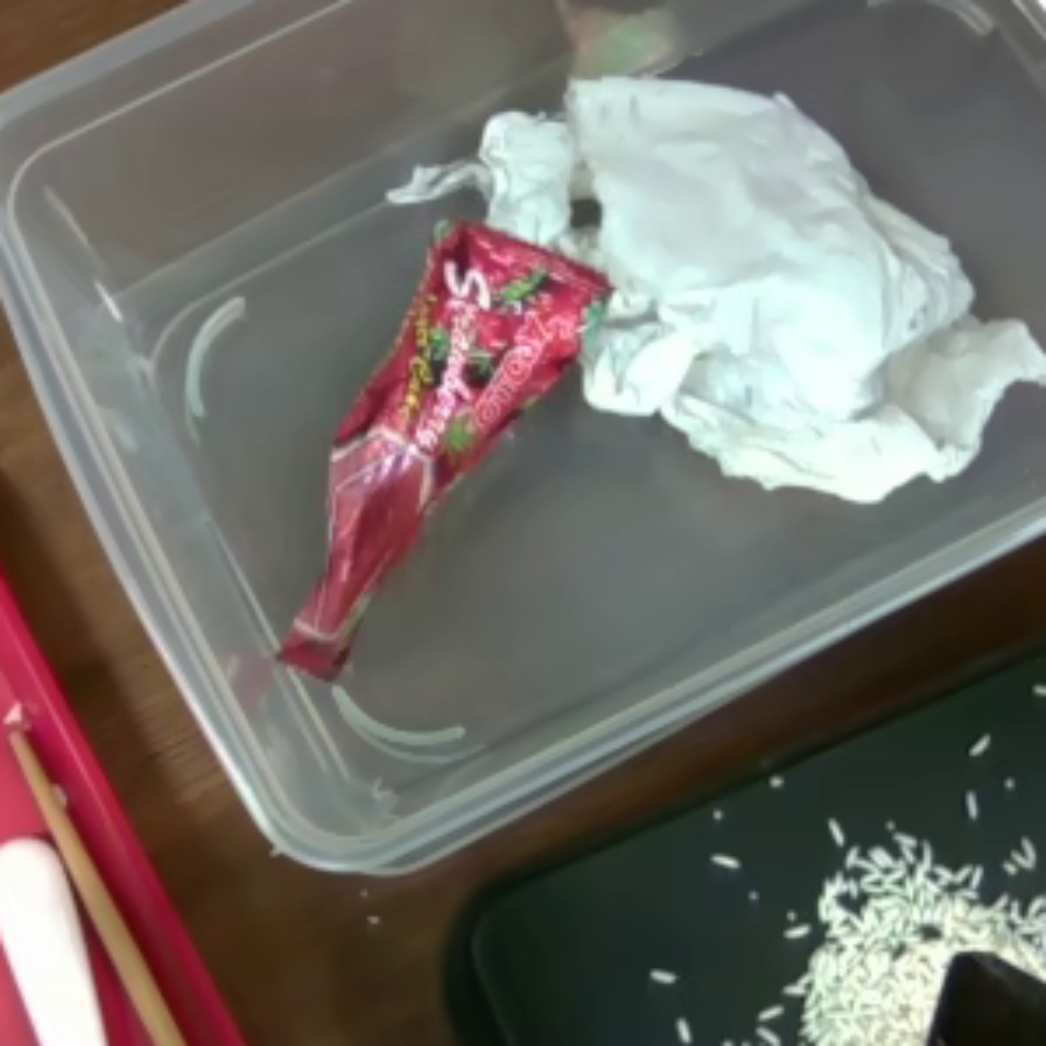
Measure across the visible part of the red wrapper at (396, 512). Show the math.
True size: about 13.3 cm
Edge pixels: (315, 674), (532, 247)
Size in pixels = sqrt((532 - 315)^2 + (674 - 247)^2) = 479 px
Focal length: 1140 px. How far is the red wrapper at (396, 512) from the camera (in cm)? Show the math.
Distance = focal length * true size / size in pixels = 1140 * 13.3 / 479 = 31.7 cm
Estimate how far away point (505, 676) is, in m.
0.321
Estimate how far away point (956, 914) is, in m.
0.303
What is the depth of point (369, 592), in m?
0.315
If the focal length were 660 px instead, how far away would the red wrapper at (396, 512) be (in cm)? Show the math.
Distance = focal length * true size / size in pixels = 660 * 13.3 / 479 = 18.3 cm
